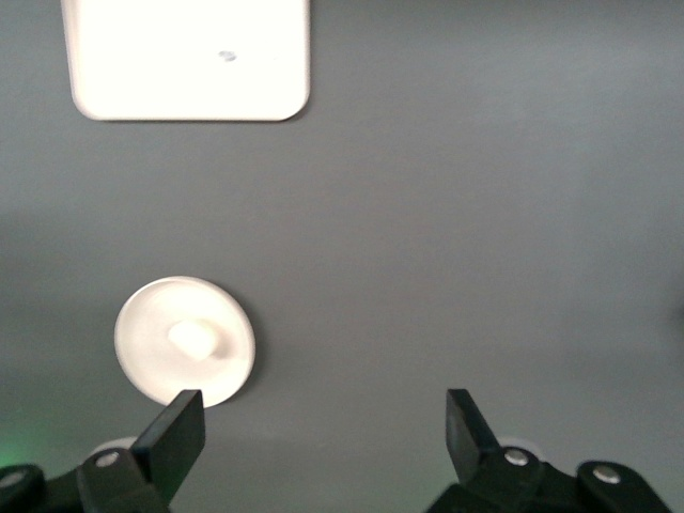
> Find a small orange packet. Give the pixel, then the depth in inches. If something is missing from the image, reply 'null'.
null
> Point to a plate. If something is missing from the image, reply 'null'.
(x=139, y=369)
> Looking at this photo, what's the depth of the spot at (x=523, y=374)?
23.2 inches.
